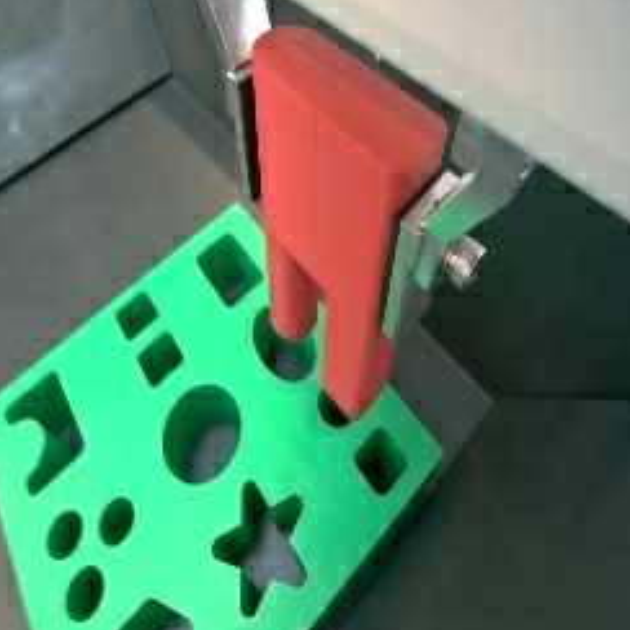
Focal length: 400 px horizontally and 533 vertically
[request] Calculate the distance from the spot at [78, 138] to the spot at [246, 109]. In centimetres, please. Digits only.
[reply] 45.3
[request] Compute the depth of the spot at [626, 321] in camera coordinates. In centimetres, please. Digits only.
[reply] 22.8
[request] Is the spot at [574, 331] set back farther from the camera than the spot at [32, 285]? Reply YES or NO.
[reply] NO
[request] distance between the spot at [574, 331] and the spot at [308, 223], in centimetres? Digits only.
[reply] 20.7
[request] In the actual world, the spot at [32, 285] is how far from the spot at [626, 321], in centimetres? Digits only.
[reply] 48.5
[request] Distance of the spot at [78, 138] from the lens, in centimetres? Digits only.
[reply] 48.7
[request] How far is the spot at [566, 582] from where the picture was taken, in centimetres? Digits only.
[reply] 18.7
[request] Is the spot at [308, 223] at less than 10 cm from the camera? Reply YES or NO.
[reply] NO
